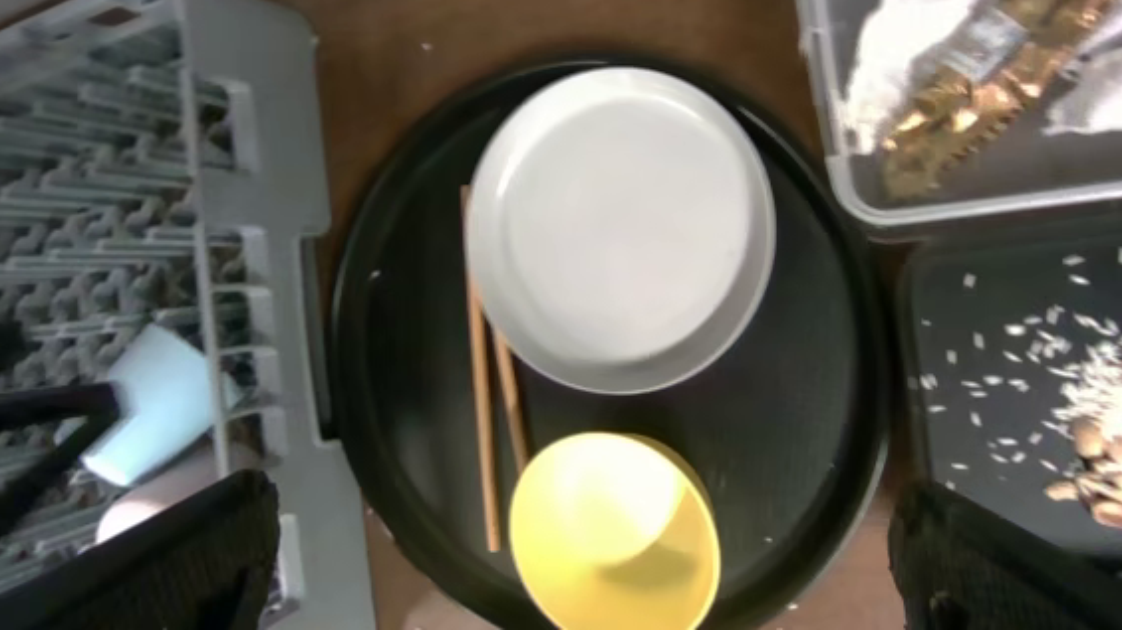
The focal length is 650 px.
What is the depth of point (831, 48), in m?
0.330
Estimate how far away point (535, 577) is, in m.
0.369
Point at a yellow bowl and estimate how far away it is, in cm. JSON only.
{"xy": [614, 537], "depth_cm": 39.2}
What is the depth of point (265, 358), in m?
0.421
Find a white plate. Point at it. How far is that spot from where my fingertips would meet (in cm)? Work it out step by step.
Where the fingertips would meet: pixel (578, 507), depth ≈ 9.5 cm
White plate: pixel (622, 213), depth ≈ 38.8 cm
Forward = object depth − fingertip depth = 38.8 − 9.5 = 29.3 cm
Right of the fingertips ≈ 2.6 cm
Down from the fingertips ≈ -6.9 cm
Distance = √(forward² + right² + down²) = √(29.3² + 2.6² + (-6.9)²) = 30.2 cm
